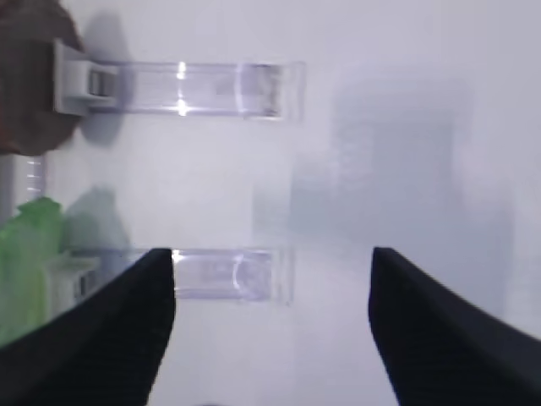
Operator: Identify the one closer to the camera: the spot at (72,97) or the spot at (419,253). Return JSON.
Robot: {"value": "spot at (72,97)"}
Operator: how far the spot at (387,117) from the spot at (419,253)
Answer in inches. Return JSON.
Robot: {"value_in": 3.6}
Operator: How far back from the lens is the spot at (357,186)? Answer in inches. Return JSON.
Robot: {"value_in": 10.7}
Operator: Work out how far the spot at (155,34) is from the camera's viewpoint. Answer in inches. Return JSON.
Robot: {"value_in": 10.4}
Operator: How much is the distance from the spot at (446,159) to the spot at (218,128)? Answer in inches. Return JSON.
Robot: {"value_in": 5.9}
